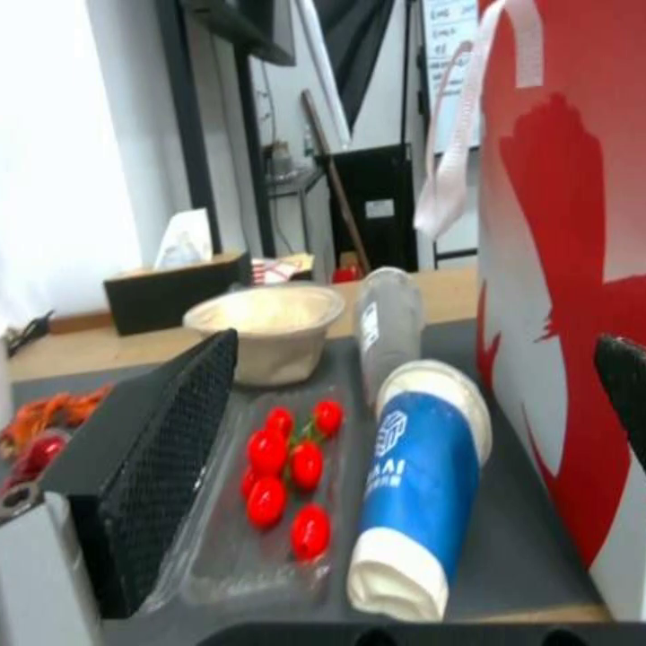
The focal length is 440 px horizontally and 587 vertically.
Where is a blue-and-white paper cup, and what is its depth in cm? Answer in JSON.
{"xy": [417, 485], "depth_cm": 27.1}
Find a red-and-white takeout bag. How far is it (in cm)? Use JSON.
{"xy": [627, 270], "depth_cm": 20.4}
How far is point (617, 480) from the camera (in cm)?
22.6
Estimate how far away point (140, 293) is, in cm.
74.3
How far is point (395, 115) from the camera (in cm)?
243.3
